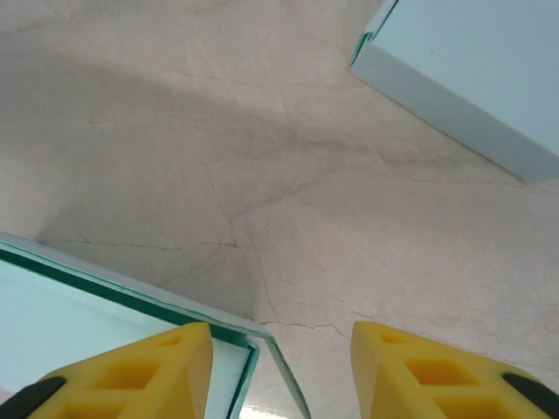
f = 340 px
1. What is the distance between the surface at column 488, row 380 and the surface at column 175, row 166, measured point to point in cm?
20.7 centimeters.
2. the depth at the surface at column 493, row 250 in cm?
23.4 centimeters.
3. Find the distance between the surface at column 108, row 175 and the camera. [cm]
22.7 centimeters.
